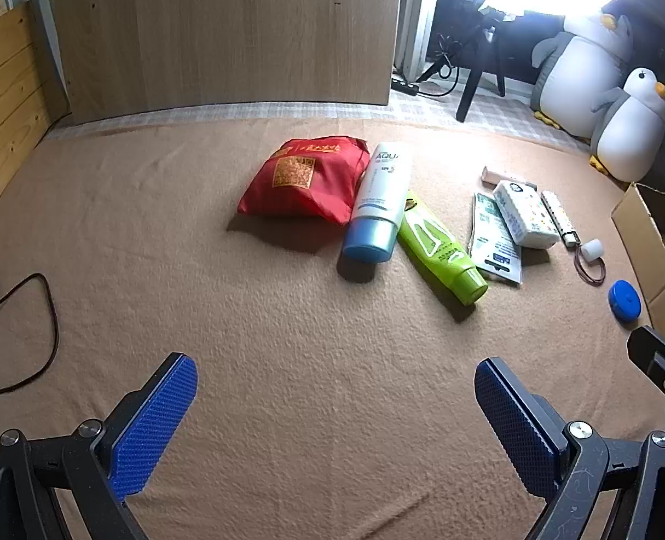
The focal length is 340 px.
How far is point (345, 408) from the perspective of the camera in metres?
0.23

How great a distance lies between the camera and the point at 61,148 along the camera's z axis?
1.352ft

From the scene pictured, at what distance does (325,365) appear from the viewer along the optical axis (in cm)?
25.0

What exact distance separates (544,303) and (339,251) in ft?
0.68

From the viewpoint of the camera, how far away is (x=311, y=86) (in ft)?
1.49

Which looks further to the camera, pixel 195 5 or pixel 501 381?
pixel 195 5

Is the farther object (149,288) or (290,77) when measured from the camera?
(290,77)

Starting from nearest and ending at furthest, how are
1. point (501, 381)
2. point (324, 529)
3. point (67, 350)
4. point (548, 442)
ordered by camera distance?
1. point (548, 442)
2. point (501, 381)
3. point (324, 529)
4. point (67, 350)

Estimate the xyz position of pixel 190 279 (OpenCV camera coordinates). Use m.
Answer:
(-0.128, 0.009, 0.288)

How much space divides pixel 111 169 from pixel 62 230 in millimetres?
112

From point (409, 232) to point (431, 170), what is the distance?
0.414ft

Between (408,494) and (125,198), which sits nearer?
(408,494)

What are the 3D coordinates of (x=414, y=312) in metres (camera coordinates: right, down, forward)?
(0.068, 0.036, 0.278)

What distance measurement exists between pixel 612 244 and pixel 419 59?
436 millimetres

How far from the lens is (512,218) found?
31.7 centimetres

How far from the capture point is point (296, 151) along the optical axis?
31.5 cm

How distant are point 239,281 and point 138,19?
1.468 ft

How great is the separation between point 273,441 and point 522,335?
0.743ft

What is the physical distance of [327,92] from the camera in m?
0.46

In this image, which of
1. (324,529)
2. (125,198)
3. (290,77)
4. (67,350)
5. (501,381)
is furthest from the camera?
(290,77)

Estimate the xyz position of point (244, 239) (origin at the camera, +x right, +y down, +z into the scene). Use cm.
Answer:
(-8.3, -2.8, 31.4)

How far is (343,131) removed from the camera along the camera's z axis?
418 millimetres

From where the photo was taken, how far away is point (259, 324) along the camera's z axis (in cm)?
26.7
